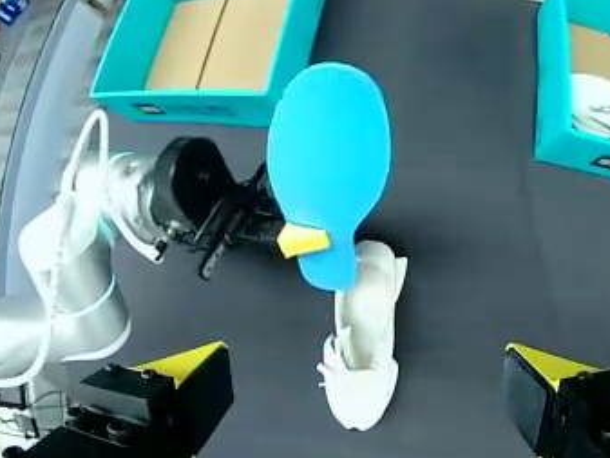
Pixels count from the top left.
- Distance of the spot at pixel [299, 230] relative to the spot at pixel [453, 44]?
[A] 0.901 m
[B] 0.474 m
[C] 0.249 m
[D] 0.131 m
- [B] 0.474 m
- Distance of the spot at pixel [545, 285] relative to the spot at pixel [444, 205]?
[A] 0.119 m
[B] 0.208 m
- [B] 0.208 m
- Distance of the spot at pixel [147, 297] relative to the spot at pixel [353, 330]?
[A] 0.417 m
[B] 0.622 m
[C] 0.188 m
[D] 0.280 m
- [A] 0.417 m
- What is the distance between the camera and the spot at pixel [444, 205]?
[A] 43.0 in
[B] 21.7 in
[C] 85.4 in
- [B] 21.7 in
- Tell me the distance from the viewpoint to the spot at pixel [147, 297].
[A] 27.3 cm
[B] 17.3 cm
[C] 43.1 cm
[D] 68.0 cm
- [D] 68.0 cm
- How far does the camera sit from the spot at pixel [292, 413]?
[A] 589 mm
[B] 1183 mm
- [A] 589 mm
